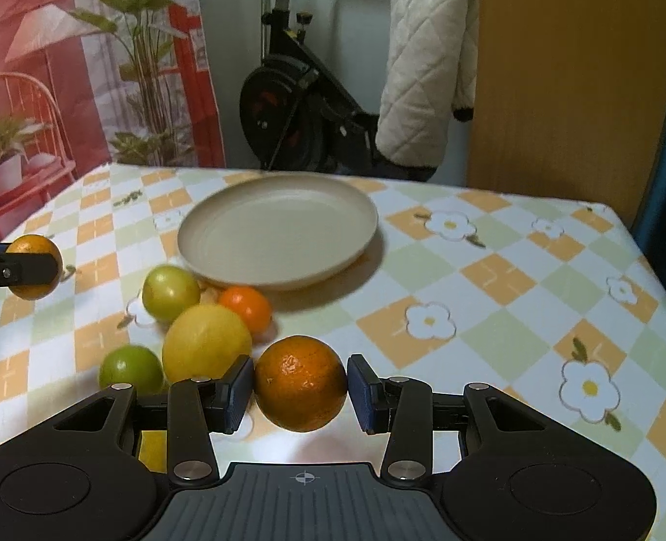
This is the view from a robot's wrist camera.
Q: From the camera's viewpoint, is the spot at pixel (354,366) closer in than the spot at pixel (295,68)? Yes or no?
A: yes
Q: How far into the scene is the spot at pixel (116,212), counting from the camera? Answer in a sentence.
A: It's roughly 43.6 cm from the lens.
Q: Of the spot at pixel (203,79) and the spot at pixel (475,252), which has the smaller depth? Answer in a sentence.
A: I'd say the spot at pixel (475,252).
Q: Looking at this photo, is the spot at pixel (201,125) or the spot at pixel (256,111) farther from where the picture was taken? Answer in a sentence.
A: The spot at pixel (256,111) is more distant.
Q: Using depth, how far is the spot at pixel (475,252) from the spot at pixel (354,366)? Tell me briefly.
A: Around 25.4 cm.
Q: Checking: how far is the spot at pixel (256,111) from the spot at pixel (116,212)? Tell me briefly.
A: Around 103.6 cm, point to point.
